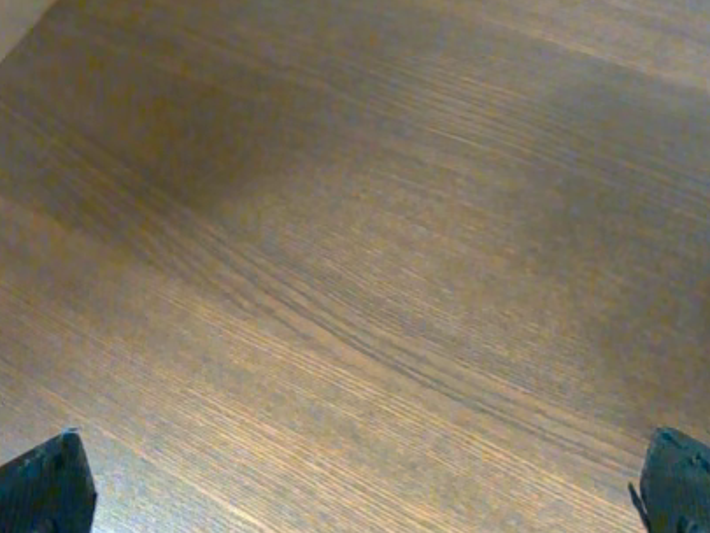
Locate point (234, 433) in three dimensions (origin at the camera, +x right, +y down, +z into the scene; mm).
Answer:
(-70, 97, 334)

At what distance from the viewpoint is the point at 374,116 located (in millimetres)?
412

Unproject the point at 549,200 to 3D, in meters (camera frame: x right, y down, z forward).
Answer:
(0.128, -0.043, 0.368)

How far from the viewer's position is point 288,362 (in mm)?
347

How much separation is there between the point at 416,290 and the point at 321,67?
0.197 m

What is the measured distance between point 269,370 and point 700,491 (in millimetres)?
288

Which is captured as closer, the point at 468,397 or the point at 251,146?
the point at 468,397

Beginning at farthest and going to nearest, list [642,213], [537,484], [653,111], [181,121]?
[181,121]
[653,111]
[642,213]
[537,484]

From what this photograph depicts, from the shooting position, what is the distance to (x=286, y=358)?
1.141 feet

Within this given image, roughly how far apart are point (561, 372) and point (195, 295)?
0.758ft

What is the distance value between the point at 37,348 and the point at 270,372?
0.512 ft

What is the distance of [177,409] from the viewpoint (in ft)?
1.128

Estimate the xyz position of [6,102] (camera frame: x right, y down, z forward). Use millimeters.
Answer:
(-280, -132, 462)

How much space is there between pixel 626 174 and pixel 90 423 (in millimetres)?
373

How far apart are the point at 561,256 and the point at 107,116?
35.0 centimetres

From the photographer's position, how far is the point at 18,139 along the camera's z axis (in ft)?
1.459

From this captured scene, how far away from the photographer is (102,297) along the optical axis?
1.249 feet

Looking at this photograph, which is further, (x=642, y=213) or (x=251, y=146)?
(x=251, y=146)

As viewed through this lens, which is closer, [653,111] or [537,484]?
[537,484]

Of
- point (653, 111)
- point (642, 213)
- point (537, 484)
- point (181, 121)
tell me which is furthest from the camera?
point (181, 121)

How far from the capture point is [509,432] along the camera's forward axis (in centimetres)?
31.5

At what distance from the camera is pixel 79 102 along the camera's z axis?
0.452 metres

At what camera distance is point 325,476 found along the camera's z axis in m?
0.318
